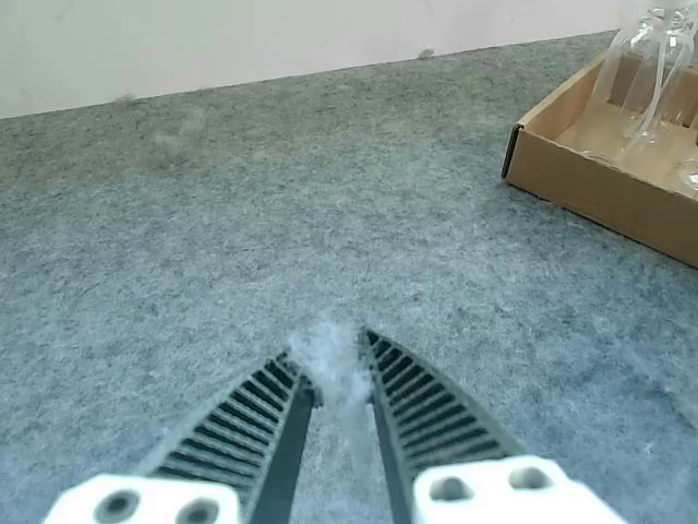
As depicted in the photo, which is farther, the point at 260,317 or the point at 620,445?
the point at 260,317

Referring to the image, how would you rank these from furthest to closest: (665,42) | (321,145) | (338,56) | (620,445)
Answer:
(338,56) > (321,145) > (665,42) > (620,445)

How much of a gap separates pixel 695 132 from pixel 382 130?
225 millimetres

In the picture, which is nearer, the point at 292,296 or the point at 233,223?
the point at 292,296

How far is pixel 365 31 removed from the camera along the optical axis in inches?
16.72

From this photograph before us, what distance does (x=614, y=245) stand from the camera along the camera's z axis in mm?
280

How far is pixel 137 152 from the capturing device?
0.356 metres

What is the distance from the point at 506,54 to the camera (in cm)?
45.9

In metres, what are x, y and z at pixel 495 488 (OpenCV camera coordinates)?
(0.022, 0.035, 0.075)

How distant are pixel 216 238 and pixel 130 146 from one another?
5.11 inches

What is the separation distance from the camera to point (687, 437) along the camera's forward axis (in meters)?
0.201

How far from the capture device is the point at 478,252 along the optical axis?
27.8 cm

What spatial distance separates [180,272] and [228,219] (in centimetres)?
4.8

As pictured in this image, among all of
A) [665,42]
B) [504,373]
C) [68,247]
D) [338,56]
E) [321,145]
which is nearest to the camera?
[504,373]

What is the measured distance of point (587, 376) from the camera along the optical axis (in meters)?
0.222

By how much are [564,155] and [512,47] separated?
0.773 feet

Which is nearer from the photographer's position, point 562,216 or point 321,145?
point 562,216

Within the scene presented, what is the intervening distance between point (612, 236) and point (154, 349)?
0.256 metres

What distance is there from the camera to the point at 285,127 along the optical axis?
1.240 ft

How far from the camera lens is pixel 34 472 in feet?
0.638

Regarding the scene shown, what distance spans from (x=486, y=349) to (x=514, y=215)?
0.103 metres

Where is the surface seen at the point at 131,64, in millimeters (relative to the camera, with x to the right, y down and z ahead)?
(-172, -153, 393)

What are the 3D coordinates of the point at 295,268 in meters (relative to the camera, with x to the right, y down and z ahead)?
(-0.029, 0.005, 0.272)
